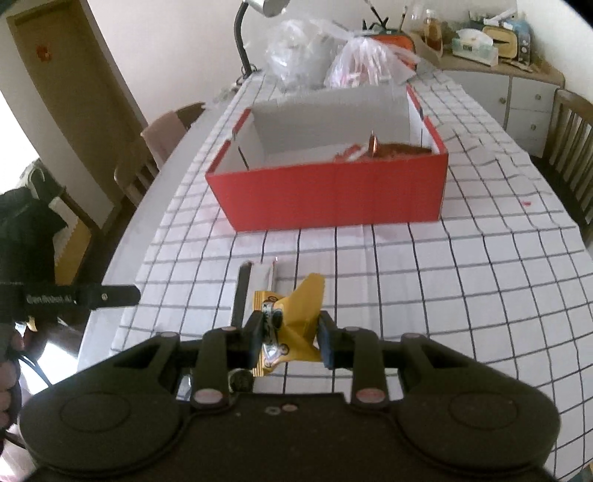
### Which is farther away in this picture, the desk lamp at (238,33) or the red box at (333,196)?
The desk lamp sits farther back.

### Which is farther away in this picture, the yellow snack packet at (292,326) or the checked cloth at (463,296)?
The checked cloth sits farther back.

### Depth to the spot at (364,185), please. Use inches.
Somewhere near 11.3 inches.

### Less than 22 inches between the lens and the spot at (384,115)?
Yes.

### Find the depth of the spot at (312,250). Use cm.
Maybe 34.2 centimeters.

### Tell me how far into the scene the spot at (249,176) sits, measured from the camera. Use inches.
It's 11.8 inches away.

